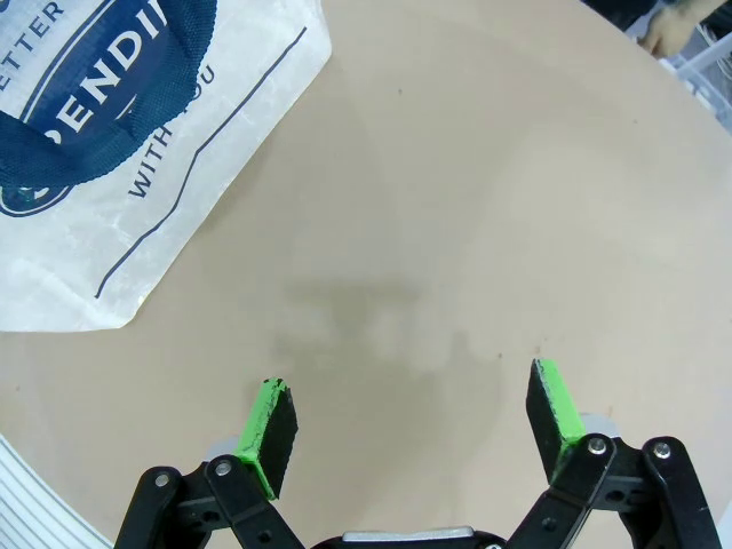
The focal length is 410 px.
Is the separation between point (546, 109) and the camera under 10cm?
no
Range to point (646, 313)?
about 26.3cm
What's the depth of point (380, 138) in this frame?
about 26.1cm
please estimate depth for point (503, 64)
about 27.3cm
Let me know the depth of point (675, 89).
about 28.7cm
How far is point (487, 313) from where the picture was taken?
about 25.5cm
